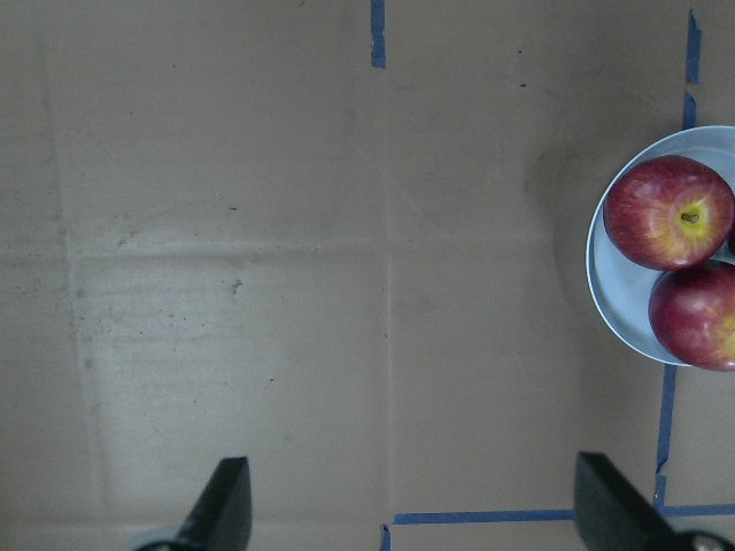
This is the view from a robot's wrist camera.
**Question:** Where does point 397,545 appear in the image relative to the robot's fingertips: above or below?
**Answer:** below

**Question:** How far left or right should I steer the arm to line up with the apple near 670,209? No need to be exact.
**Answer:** 7 inches right

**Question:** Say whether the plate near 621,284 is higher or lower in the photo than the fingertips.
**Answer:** higher

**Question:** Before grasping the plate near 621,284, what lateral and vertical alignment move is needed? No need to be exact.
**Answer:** 7 inches right, 1 inch up

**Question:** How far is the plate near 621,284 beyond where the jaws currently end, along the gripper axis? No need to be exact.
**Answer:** ~10 inches

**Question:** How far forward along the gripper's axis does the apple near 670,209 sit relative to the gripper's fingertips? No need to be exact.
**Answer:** ~8 inches

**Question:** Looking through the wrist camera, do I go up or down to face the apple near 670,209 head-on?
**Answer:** up

